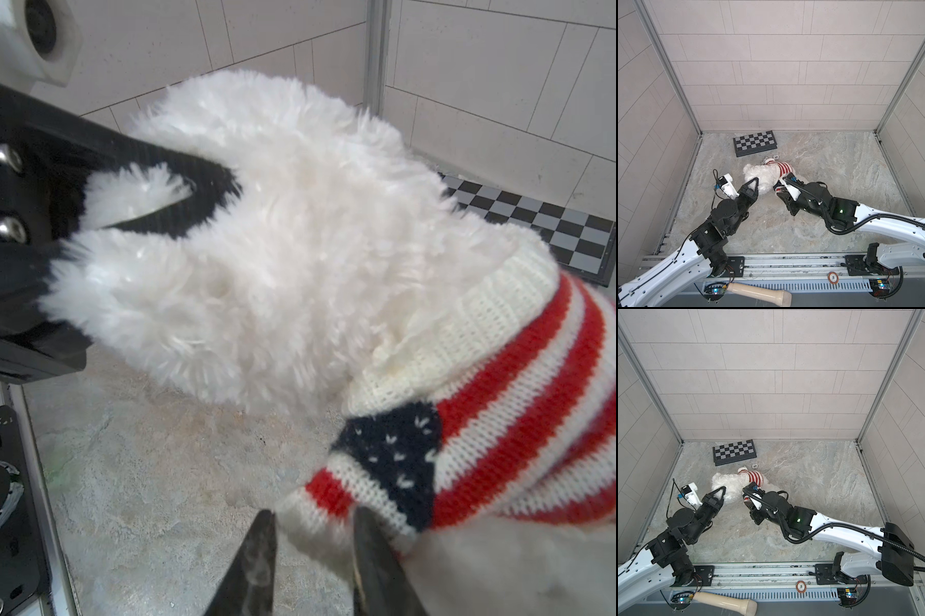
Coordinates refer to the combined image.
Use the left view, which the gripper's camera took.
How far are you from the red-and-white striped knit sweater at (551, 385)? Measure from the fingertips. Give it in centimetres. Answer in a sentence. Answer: Measured at the fingertips, my distance to the red-and-white striped knit sweater at (551, 385) is 7.1 centimetres.
